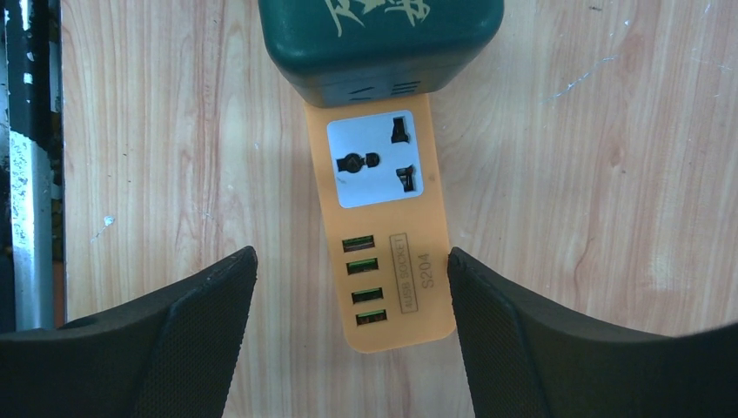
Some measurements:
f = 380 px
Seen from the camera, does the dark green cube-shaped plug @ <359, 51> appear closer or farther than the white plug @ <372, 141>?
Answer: closer
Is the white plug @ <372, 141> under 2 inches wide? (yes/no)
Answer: yes
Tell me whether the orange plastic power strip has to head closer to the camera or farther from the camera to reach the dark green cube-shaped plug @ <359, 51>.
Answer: closer
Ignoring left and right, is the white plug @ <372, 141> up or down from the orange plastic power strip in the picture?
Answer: up
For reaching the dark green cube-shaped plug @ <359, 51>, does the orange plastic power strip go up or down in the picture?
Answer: up
